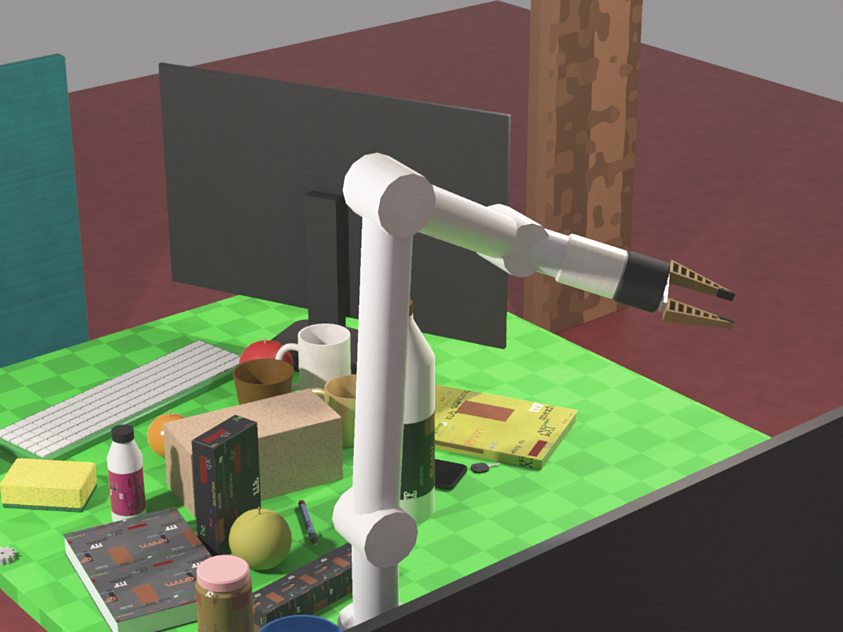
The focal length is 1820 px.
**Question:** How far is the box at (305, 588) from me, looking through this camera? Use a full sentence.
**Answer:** The box at (305, 588) appears at a camera distance of 225cm.

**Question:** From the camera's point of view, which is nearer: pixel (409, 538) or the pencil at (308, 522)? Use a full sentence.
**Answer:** Between pixel (409, 538) and the pencil at (308, 522), the one more in the foreground is pixel (409, 538).

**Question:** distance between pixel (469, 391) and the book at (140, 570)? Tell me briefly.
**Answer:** Straight-line distance, pixel (469, 391) to the book at (140, 570): 68cm.

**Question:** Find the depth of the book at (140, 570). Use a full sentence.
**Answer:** The book at (140, 570) sits 231cm from the camera.

